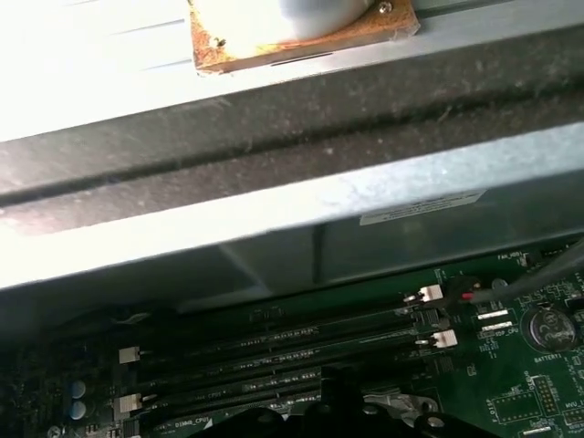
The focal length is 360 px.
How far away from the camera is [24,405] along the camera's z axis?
0.577 ft

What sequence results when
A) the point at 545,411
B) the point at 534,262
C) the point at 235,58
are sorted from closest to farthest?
the point at 545,411, the point at 534,262, the point at 235,58

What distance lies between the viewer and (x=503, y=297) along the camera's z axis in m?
0.179

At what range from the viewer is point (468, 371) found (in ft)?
0.557

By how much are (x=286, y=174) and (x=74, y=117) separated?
267 millimetres

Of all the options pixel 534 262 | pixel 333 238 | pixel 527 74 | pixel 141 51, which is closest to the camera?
pixel 527 74

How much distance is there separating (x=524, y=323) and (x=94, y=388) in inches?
8.36

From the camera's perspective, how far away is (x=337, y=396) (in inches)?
4.38

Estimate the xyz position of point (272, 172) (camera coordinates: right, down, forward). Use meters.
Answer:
(-0.002, -0.006, 0.043)

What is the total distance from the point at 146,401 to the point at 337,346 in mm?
92

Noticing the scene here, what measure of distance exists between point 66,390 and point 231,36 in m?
0.236

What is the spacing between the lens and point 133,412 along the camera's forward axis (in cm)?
16.1

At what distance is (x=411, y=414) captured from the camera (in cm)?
16.1

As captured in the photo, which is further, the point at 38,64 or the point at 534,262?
the point at 38,64

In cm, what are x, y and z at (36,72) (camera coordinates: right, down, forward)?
(-19.0, -11.3, 26.6)

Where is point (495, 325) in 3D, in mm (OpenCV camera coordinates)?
(99, 50, 175)

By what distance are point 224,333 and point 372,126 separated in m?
0.159

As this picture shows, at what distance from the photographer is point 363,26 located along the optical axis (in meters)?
0.248

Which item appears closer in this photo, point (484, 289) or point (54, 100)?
point (484, 289)

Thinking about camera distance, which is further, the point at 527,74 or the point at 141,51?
the point at 141,51

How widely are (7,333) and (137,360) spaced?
2.09 inches

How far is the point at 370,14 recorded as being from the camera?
0.252 meters

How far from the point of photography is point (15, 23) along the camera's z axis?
283 mm
